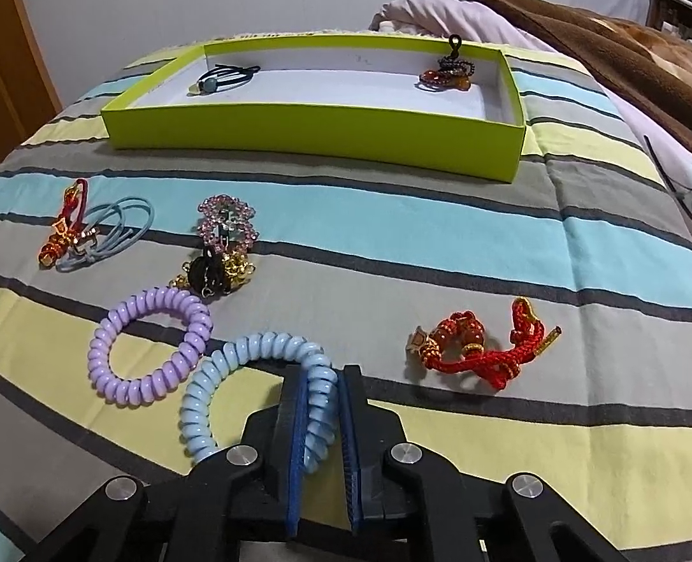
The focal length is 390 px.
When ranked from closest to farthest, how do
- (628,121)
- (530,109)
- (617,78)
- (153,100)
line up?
1. (530,109)
2. (153,100)
3. (628,121)
4. (617,78)

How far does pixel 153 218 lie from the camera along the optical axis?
0.19m

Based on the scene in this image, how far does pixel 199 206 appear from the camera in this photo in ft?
0.59

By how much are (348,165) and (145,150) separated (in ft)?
0.49

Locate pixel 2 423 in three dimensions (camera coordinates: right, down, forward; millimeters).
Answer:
(-146, 62, 111)

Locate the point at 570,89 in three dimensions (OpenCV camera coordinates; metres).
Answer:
(0.203, -0.168, 0.277)

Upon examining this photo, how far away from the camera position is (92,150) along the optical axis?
25.3cm

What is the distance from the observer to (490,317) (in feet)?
0.46

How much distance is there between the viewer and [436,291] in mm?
151

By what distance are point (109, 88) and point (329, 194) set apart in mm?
374

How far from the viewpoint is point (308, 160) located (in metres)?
0.21

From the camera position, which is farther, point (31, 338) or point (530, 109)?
point (530, 109)

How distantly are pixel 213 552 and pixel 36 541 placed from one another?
0.337ft

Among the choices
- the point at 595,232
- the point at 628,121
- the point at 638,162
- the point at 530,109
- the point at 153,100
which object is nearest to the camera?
the point at 595,232

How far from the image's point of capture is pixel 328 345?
5.42 inches

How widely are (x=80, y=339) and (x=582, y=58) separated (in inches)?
26.72

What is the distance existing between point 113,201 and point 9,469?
0.16 meters

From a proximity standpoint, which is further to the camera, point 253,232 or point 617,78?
point 617,78

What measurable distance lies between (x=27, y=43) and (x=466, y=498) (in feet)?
3.78

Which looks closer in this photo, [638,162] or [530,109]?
[638,162]

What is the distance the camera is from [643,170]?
199mm

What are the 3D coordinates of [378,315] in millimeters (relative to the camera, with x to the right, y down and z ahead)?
(12, 13, 145)

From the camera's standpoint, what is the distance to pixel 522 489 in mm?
65
